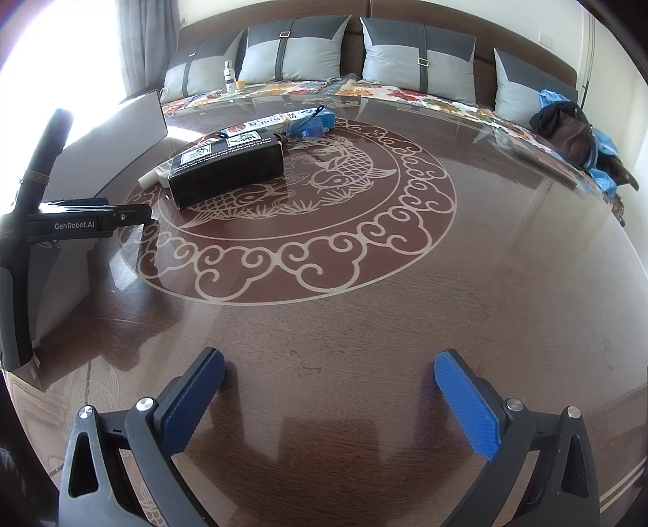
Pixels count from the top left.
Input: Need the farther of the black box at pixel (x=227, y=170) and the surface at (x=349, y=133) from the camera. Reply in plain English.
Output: Of the black box at pixel (x=227, y=170) and the surface at (x=349, y=133), the one sitting further away is the surface at (x=349, y=133).
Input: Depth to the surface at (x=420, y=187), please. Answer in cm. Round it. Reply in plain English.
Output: The surface at (x=420, y=187) lies at roughly 20 cm from the camera.
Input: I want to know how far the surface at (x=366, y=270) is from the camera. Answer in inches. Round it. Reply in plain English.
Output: In camera coordinates, the surface at (x=366, y=270) has a depth of 6 in.
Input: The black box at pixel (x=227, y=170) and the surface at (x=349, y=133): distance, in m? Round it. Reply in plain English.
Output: Measured point to point, the black box at pixel (x=227, y=170) and the surface at (x=349, y=133) are 0.17 m apart.
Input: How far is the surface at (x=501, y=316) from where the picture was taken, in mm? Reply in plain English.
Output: The estimated depth of the surface at (x=501, y=316) from the camera is 124 mm.
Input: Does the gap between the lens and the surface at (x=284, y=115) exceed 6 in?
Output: yes
